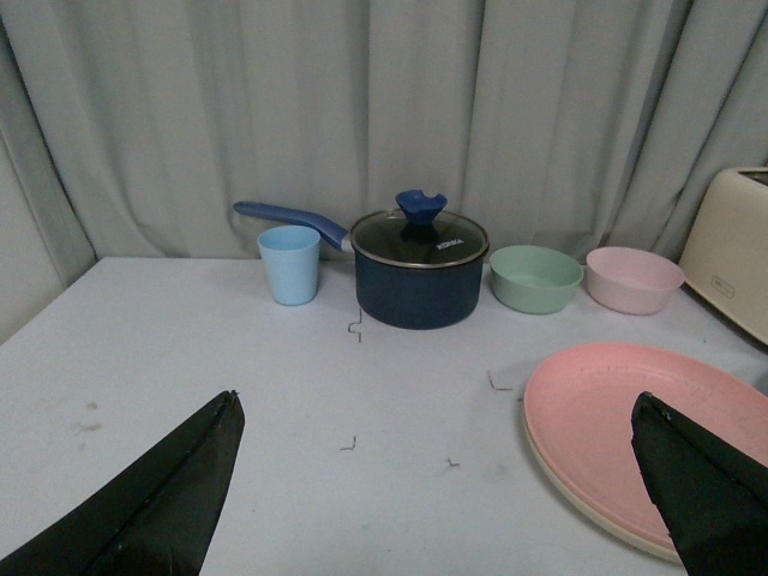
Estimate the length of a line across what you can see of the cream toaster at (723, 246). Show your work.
True size ≈ 17.8 cm
Endpoints: (723, 171), (723, 312)
Size in the image = 312 - 171 = 141 px
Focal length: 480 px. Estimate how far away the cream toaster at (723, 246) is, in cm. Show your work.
Distance from the camera = focal length * true size / size in the image = 480 * 17.8 / 141 = 60.6 cm
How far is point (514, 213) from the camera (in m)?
0.653
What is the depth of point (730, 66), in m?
0.541
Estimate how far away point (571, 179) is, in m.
0.633
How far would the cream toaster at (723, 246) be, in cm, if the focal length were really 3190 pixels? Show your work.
Distance from the camera = focal length * true size / size in the image = 3190 * 17.8 / 141 = 402.7 cm
